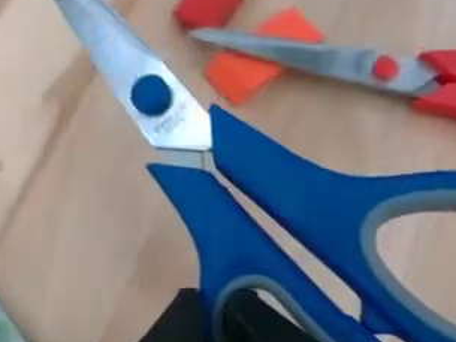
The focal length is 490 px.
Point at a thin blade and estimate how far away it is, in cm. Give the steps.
Pixel: (338, 63)
Endpoints: (192, 37), (434, 80)
Apparent size = sqrt((434 - 192)^2 + (80 - 37)^2) = 246 px
True size: about 9.8 cm
Depth = focal length * true size / apparent size = 490 * 9.8 / 246 = 19.5 cm
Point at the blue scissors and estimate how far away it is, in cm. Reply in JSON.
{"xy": [332, 206], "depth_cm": 9.6}
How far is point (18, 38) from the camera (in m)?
0.197
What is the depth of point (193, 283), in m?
0.172
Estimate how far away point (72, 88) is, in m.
0.191
